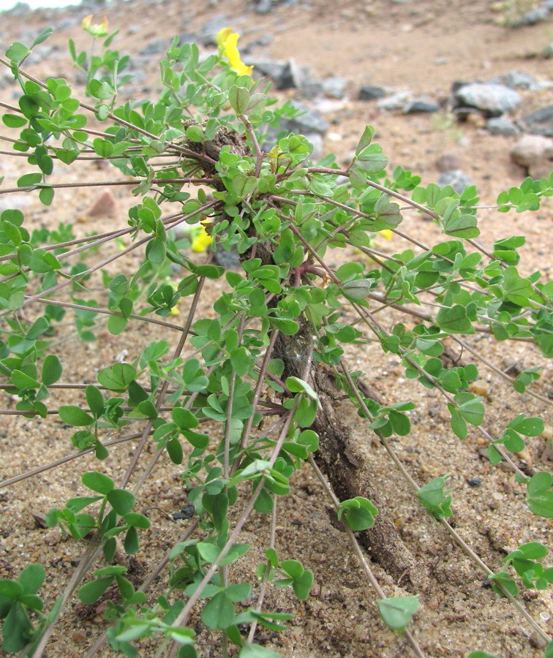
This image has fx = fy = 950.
Question: does the green leaf at column 436, row 497 exceed 10 centimetres in distance from the camera
Answer: Yes

Question: does the yellow flower at column 232, row 50 exceed 51 centimetres in distance from the camera
Answer: No

Question: does point column 549, row 333 exceed 58 centimetres in distance from the camera
Answer: No

Question: does point column 420, row 467 exceed 54 centimetres in distance from the camera
Answer: No

Question: does point column 464, row 325 exceed 40 centimetres in distance from the camera
Answer: No

Question: does point column 472, row 490 exceed 40 centimetres in distance from the camera
Answer: No

Question: If you stretched a string from the yellow flower at column 232, row 50 straight to the green leaf at column 436, row 497, how long would it be (centimetres)? Roughly is fine.
Answer: 14

Question: what's the real distance point column 420, row 467 to point column 549, row 333
(Unit: centimetres) Roughly is fine.
Answer: 5

